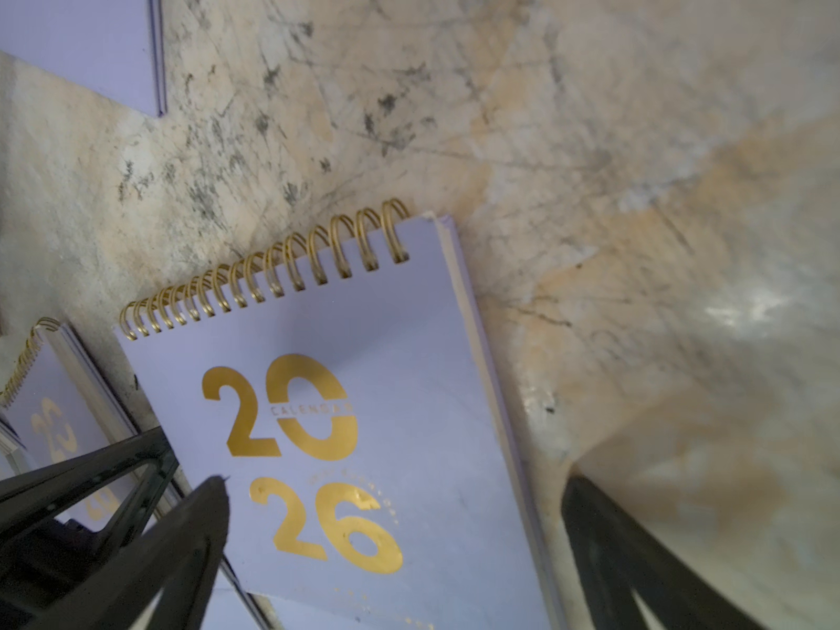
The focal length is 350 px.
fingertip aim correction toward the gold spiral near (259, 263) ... Left by 5 centimetres and up by 5 centimetres
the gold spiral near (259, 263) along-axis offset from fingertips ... 5 centimetres
